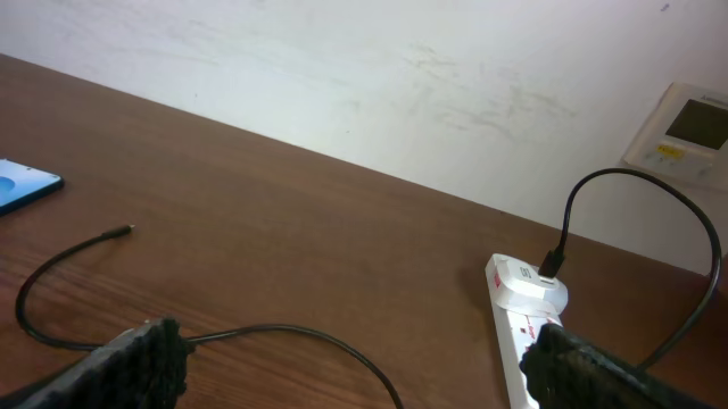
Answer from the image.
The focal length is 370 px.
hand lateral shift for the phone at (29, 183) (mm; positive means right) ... -328
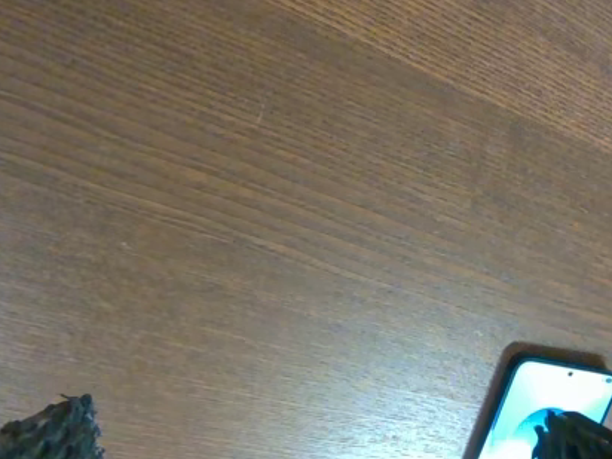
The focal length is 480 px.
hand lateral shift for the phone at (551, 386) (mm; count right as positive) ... +132
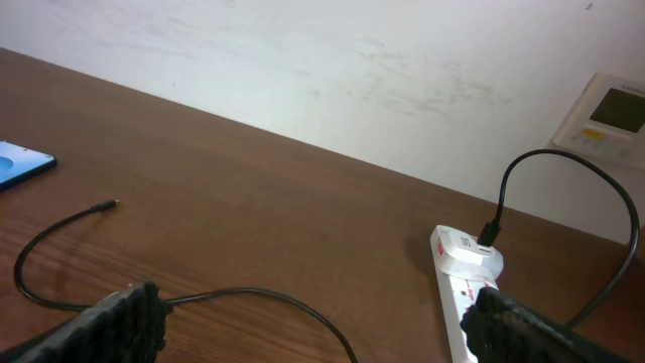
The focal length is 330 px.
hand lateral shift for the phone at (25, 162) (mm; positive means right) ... -328
